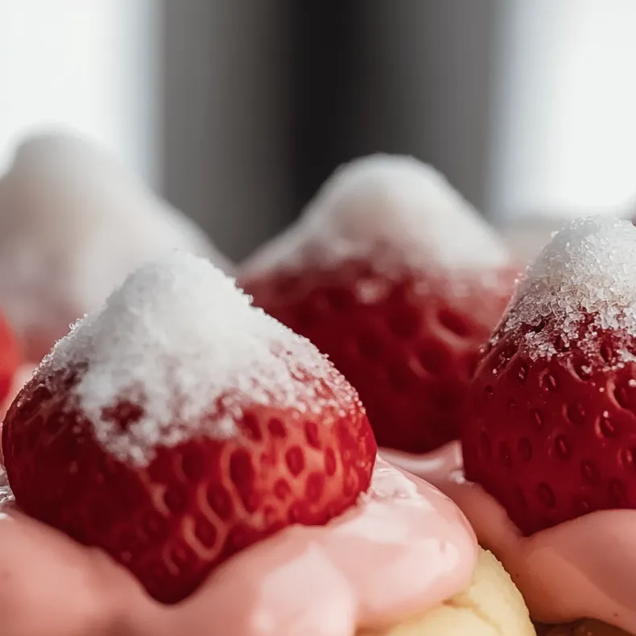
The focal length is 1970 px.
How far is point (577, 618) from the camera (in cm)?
19.1
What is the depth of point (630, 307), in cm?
19.1
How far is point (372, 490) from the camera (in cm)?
18.5
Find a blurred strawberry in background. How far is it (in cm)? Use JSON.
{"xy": [392, 292], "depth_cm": 22.8}
